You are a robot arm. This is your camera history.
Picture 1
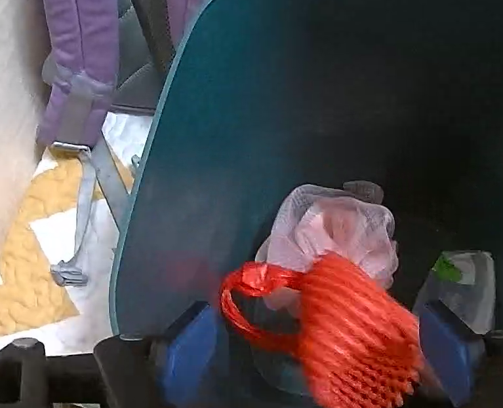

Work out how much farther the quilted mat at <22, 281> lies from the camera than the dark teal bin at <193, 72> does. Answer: approx. 24.7 cm
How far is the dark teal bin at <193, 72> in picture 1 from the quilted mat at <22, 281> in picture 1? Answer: approx. 35.2 cm
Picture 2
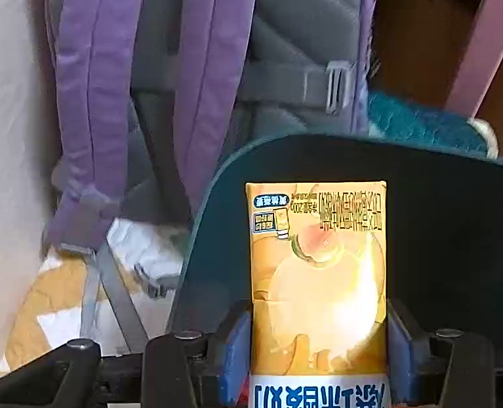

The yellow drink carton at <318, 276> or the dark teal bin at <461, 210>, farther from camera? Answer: the dark teal bin
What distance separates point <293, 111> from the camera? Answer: approx. 41.9 cm
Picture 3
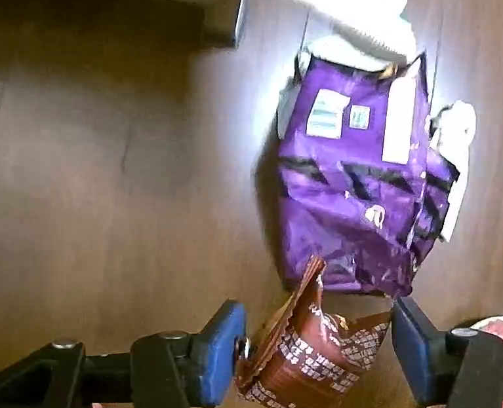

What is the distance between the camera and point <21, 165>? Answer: approx. 41.1 cm
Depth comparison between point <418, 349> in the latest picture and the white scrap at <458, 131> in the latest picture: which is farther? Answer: the white scrap at <458, 131> in the latest picture
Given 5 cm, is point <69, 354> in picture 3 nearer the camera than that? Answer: no
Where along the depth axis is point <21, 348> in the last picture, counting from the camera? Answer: approx. 41.4 cm
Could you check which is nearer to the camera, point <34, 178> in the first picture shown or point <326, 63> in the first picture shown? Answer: point <326, 63> in the first picture shown
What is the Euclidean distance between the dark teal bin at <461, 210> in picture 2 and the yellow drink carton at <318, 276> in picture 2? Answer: approx. 21.3 cm
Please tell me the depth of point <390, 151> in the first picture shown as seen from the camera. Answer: approx. 35.5 cm
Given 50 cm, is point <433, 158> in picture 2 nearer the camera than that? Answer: yes
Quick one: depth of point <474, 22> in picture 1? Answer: approx. 22.9 cm
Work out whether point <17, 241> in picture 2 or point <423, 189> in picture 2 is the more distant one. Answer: point <17, 241> in picture 2
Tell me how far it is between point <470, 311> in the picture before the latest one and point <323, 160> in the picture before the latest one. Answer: approx. 17.7 cm
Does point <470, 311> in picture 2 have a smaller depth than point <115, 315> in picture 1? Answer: no
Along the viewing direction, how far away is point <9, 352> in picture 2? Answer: approx. 48.9 cm
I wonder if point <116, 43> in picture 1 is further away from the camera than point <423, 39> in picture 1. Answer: yes
